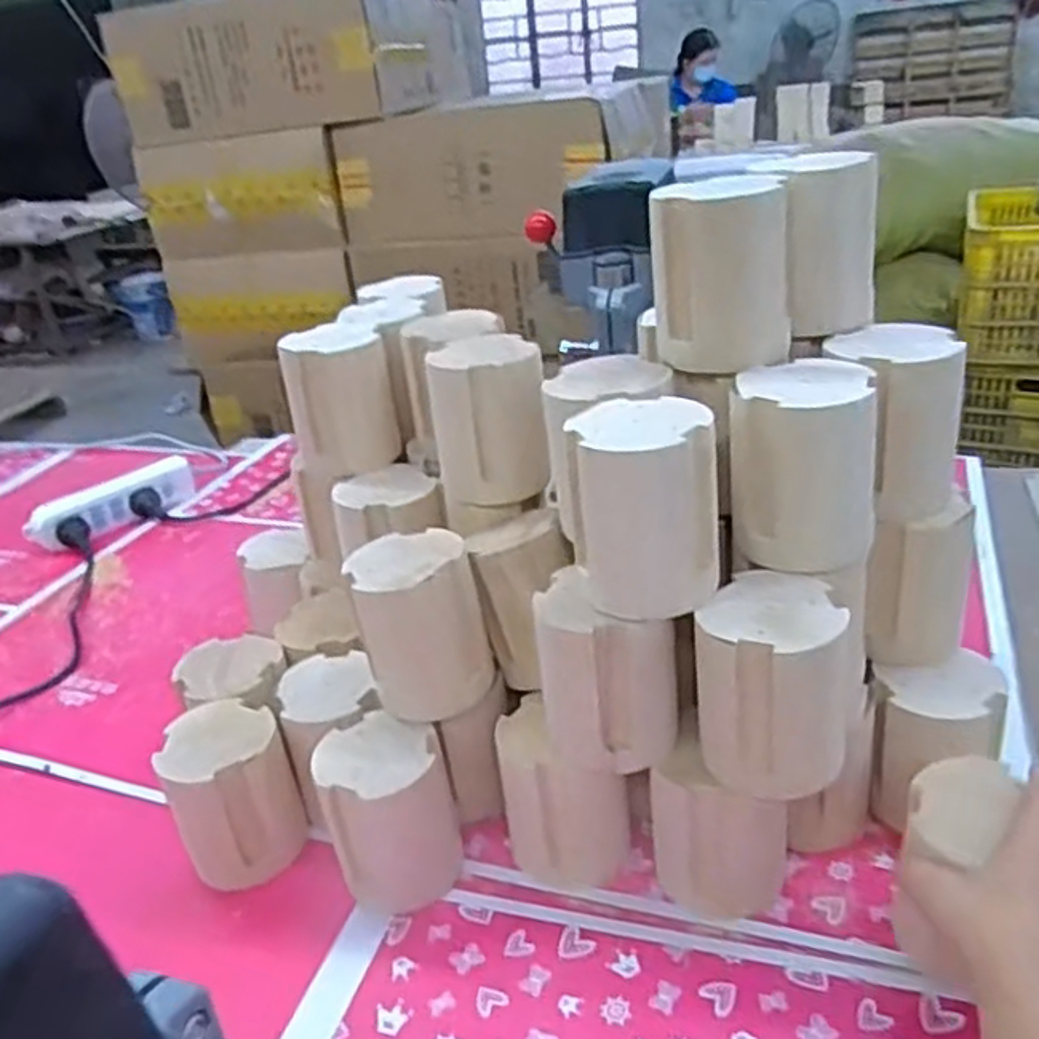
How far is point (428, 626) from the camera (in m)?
0.556
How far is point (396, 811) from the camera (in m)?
0.551
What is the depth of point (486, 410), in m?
0.611
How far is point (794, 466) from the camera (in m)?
0.489
